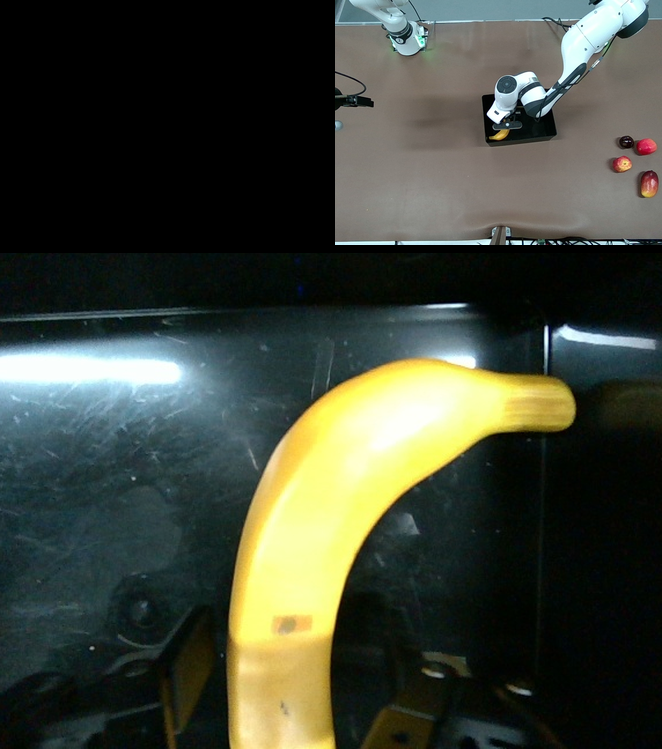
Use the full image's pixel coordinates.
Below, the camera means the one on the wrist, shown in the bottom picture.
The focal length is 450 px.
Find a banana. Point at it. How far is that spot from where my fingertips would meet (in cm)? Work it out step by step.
Where the fingertips would meet: at (297, 645), depth ≈ 16.4 cm
Banana: at (333, 495), depth ≈ 12.3 cm
Forward = object depth - fingertip depth = 12.3 - 16.4 = -4.1 cm
Right of the fingertips ≈ 1.3 cm
Down from the fingertips ≈ -5.7 cm
Distance = √(forward² + right² + down²) = √((-4.1)² + 1.3² + (-5.7)²) = 7.1 cm
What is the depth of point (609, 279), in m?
0.12
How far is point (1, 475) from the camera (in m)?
0.16
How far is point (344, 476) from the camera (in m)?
0.12
